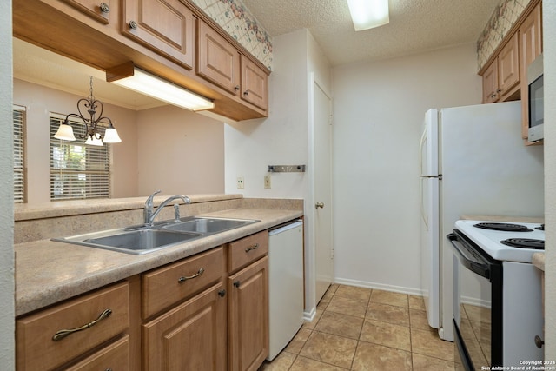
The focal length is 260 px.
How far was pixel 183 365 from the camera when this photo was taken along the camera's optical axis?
0.96 m

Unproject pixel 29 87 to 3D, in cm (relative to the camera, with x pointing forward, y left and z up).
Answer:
(337, 320, 127)

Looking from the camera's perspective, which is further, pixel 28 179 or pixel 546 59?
pixel 28 179

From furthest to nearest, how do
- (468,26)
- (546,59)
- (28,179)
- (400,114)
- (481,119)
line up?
(28,179) → (400,114) → (468,26) → (481,119) → (546,59)

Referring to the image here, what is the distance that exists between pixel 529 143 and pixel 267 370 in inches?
82.1

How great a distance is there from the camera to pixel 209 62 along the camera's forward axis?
1589mm

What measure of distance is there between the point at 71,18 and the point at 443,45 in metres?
2.85

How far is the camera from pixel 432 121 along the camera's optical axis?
71.9 inches

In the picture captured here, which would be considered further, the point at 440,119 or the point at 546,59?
the point at 440,119

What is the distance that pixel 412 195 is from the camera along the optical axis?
2.61 meters

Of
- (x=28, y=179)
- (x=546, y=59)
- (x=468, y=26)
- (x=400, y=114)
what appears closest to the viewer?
(x=546, y=59)

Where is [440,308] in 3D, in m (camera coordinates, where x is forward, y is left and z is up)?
(1.86, -1.16, -0.87)

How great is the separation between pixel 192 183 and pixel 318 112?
248 centimetres

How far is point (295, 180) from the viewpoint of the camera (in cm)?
221

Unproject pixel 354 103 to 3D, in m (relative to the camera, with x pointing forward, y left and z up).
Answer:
(2.80, -0.82, 0.87)

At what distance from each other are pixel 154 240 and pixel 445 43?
2924 millimetres

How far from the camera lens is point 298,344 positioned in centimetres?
180

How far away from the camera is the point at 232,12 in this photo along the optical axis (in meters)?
1.78

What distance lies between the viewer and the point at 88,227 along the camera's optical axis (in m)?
1.24

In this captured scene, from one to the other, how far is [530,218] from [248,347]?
1815mm

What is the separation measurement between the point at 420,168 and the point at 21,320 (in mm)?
2592

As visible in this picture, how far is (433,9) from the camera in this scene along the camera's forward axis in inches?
77.4

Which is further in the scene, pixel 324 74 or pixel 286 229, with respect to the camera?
pixel 324 74
